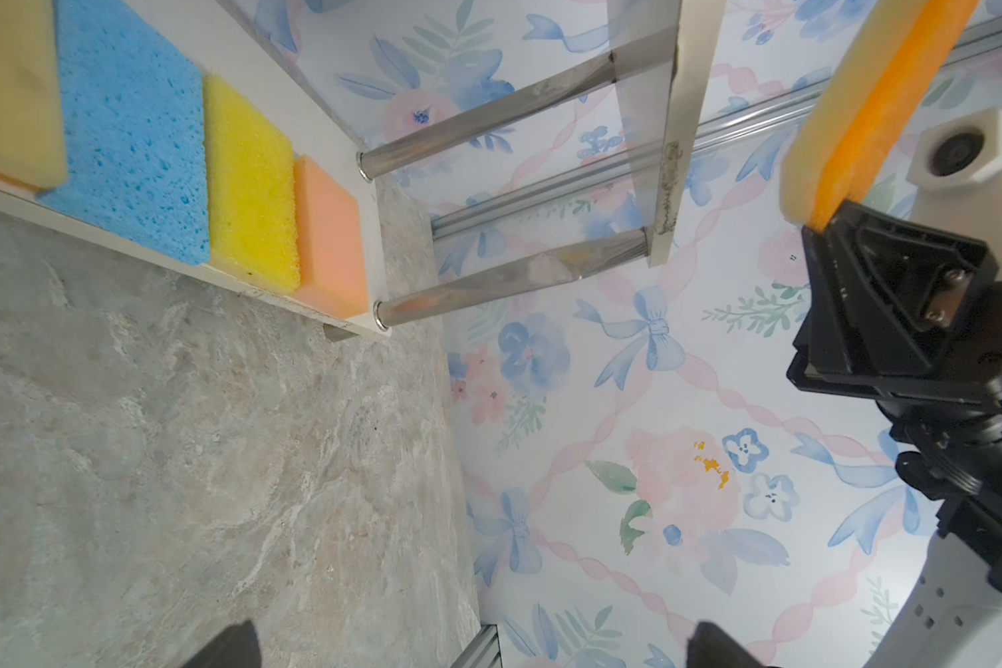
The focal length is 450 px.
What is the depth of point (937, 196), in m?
0.24
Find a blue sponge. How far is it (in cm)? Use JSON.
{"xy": [133, 190], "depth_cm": 22.6}
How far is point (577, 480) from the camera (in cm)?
79.1
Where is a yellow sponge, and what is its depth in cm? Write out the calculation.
Pixel: (249, 149)
Endpoints: (248, 101), (256, 285)
Apparent size = √((256 - 248)² + (285 - 101)²) = 184 px
Real size ≈ 12.0 cm
Depth = focal length · real size / apparent size = 450 · 12.0 / 184 = 29.3 cm
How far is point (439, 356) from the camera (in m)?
0.79
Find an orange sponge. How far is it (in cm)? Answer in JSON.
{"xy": [329, 226], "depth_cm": 35.7}
